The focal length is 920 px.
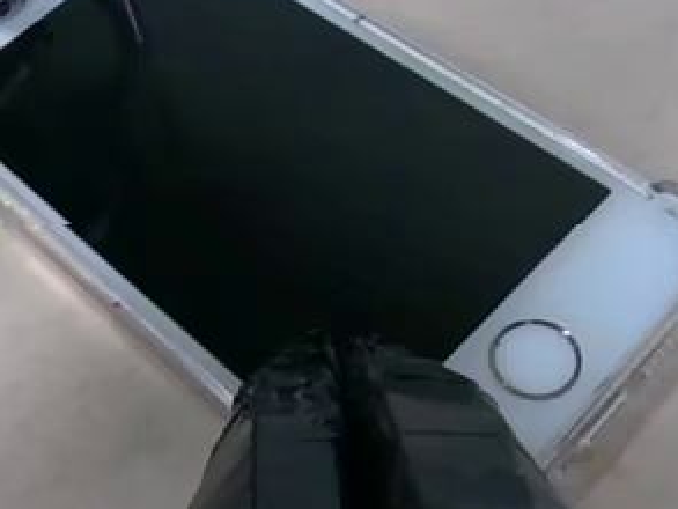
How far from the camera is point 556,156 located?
12.0 centimetres

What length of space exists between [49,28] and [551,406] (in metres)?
0.093

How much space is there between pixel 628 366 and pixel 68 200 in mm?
74

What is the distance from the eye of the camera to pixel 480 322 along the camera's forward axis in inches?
4.27

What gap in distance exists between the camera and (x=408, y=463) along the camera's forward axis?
70 millimetres

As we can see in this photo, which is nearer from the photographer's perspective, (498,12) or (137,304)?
(137,304)

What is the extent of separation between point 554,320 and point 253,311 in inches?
1.39

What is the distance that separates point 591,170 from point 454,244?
0.066 feet

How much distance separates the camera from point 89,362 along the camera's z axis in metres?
0.114

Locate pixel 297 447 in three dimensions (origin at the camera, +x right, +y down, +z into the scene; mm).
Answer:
(-3, 15, 70)

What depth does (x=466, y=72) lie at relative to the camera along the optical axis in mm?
132

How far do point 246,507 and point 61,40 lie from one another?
97 millimetres

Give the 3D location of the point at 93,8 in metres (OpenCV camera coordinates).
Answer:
(-0.038, -0.038, 0.141)

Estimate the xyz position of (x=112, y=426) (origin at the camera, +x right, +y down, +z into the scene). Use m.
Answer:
(-0.028, 0.021, 0.109)

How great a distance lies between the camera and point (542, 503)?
0.071m

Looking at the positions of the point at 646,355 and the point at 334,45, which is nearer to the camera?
the point at 646,355

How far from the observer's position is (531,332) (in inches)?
4.24

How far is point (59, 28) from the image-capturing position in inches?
5.49

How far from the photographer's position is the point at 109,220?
12.0cm
